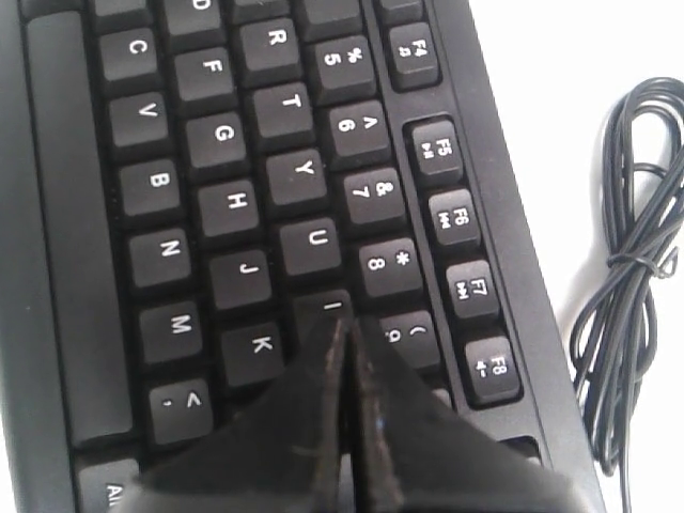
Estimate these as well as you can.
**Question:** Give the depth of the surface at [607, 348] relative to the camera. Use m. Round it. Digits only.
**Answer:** 0.14

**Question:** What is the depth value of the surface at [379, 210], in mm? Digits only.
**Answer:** 137

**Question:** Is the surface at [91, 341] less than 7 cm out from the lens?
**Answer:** no

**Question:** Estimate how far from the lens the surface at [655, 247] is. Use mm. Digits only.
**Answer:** 153

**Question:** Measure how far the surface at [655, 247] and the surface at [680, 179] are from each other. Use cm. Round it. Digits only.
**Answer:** 2

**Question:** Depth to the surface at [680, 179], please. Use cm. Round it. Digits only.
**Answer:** 16

